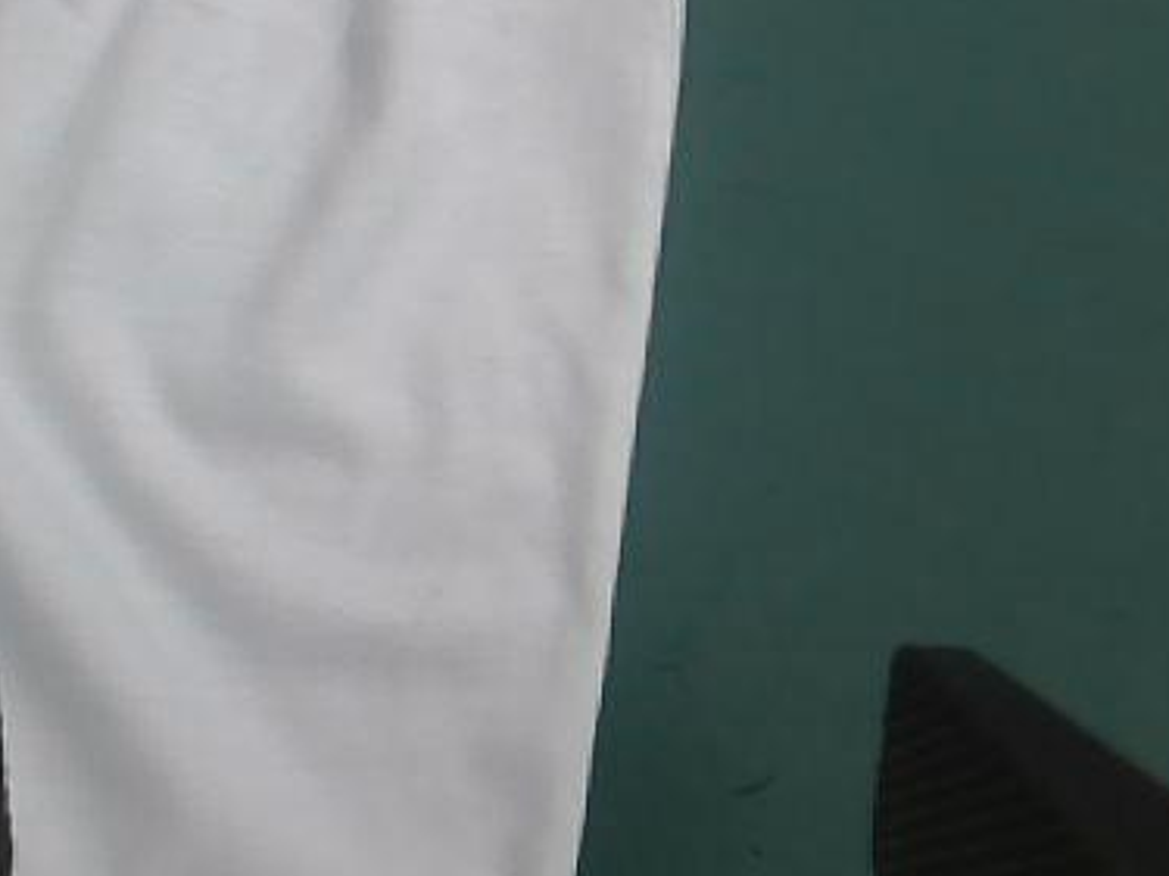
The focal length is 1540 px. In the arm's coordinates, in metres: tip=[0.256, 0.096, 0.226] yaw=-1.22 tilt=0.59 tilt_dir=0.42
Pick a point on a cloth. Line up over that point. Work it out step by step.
Cloth: at (48, 144)
Spot straight below the gripper: (453, 728)
Offset right in the image ≈ -0.075 m
Offset up in the image ≈ 0.102 m
Image right, in the arm's axes = (cos(yaw), sin(yaw)) = (cos(-1.22), sin(-1.22)) = (0.344, -0.939)
Image up, in the arm's axes = (-sin(yaw), cos(yaw)) = (0.939, 0.344)
Move = offset right * image right + offset up * image up = -0.075 * (0.344, -0.939) + 0.102 * (0.939, 0.344) = (0.070, 0.106) m
New position = tip + move = (0.256, 0.096) + (0.070, 0.106) = (0.326, 0.202) m
Length of the move = sqrt(0.070^2 + 0.106^2) = 0.127 m
Lined up to begin with (within 0.02 m)? 0.127 >= 0.02, so no
